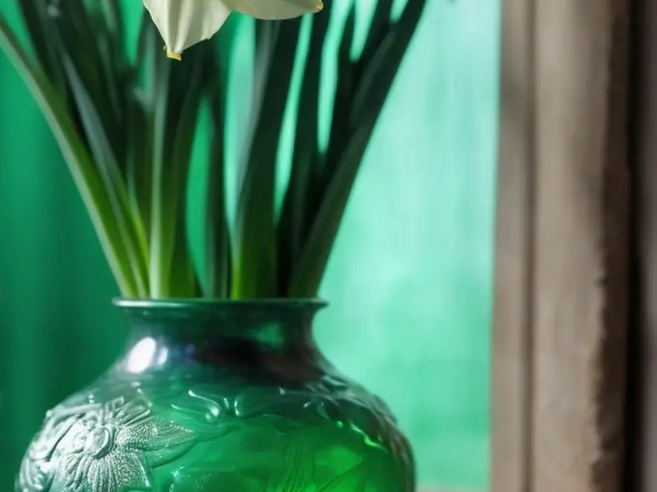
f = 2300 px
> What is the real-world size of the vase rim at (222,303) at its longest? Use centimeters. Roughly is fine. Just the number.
7
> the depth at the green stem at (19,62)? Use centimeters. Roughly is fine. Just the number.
79
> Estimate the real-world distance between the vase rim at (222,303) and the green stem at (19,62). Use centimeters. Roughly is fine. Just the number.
12
